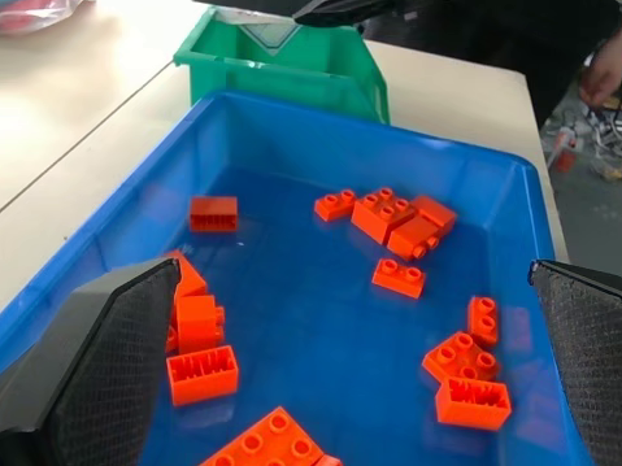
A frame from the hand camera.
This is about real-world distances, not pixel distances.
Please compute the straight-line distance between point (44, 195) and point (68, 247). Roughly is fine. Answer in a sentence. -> Point (44, 195) and point (68, 247) sit about 14 cm from each other.
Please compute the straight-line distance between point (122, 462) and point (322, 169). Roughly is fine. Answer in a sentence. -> Point (122, 462) and point (322, 169) sit about 31 cm from each other.
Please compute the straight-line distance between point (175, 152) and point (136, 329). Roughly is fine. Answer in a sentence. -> Point (175, 152) and point (136, 329) sit about 23 cm from each other.
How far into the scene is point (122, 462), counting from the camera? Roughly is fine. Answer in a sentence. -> Point (122, 462) lies at roughly 7 cm from the camera.
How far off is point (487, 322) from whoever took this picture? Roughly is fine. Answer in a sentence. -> The z-distance from the camera to point (487, 322) is 28 cm.
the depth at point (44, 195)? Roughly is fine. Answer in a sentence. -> The distance from the camera to point (44, 195) is 34 cm.
